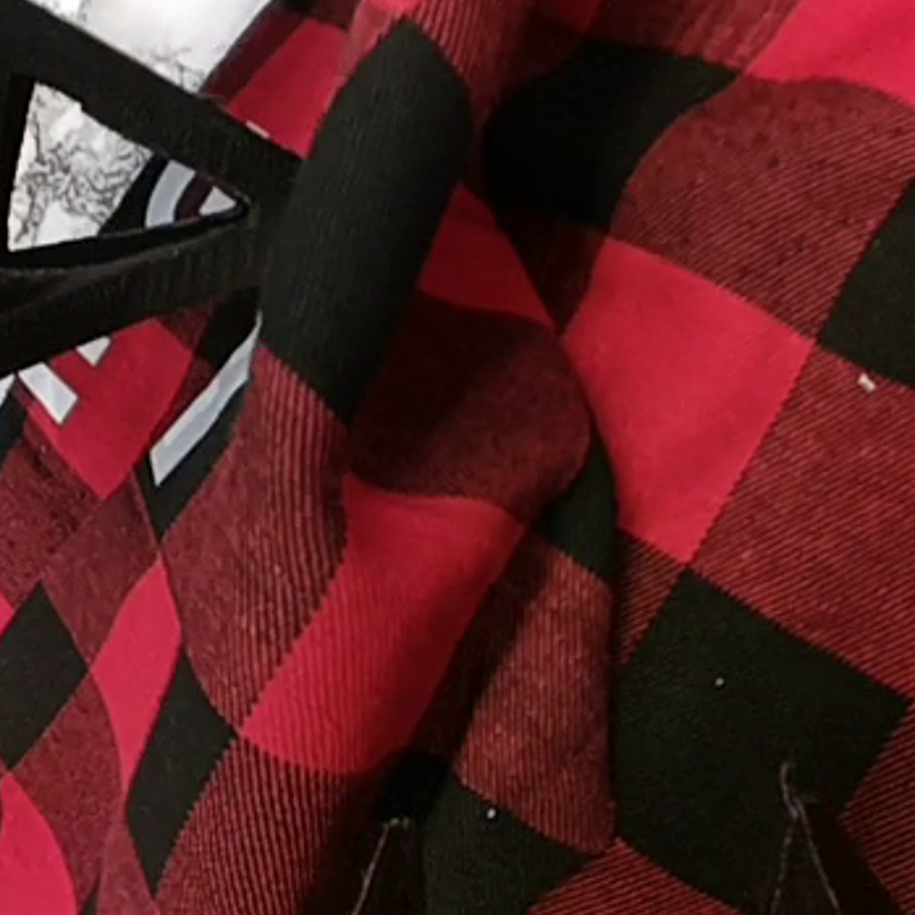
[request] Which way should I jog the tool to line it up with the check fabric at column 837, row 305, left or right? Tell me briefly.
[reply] Right, no doubt.
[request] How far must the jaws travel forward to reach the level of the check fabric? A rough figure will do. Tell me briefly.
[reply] Roughly 6 cm.
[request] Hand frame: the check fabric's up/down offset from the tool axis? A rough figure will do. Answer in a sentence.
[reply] Move 4 cm up.
